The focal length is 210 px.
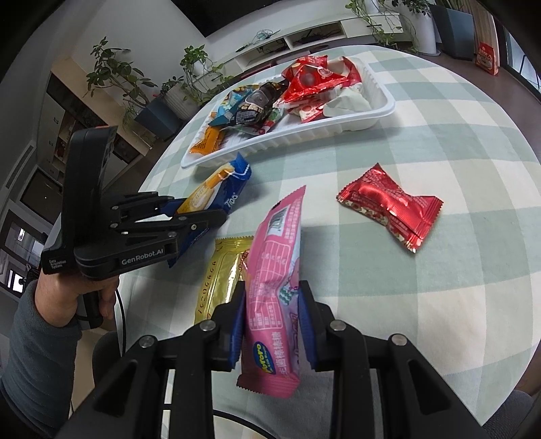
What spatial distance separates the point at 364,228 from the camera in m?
0.138

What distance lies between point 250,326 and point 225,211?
5.10 inches

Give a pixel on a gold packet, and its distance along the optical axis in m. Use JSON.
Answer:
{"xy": [220, 270], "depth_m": 0.157}

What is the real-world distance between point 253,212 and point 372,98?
0.190 m

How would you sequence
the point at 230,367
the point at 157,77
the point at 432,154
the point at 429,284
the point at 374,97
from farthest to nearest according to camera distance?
the point at 157,77 → the point at 374,97 → the point at 432,154 → the point at 429,284 → the point at 230,367

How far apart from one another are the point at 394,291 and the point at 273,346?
0.083 meters

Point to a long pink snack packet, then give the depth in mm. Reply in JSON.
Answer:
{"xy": [274, 270], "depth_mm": 100}

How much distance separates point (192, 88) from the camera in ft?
5.427

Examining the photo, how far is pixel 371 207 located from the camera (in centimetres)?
13.3

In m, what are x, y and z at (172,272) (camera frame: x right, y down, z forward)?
(-0.114, 0.044, 0.215)

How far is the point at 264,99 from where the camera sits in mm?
232

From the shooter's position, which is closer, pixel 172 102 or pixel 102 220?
pixel 102 220

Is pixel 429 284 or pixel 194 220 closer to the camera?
pixel 429 284

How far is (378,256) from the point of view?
125 millimetres

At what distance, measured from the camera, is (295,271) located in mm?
103

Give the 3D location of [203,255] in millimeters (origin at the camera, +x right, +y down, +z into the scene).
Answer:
(-69, 23, 201)

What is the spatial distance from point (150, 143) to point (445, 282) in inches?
131.35

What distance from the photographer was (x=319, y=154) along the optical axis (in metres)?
0.190

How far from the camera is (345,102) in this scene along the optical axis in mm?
167

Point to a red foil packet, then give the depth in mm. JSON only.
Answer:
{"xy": [389, 206], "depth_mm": 118}
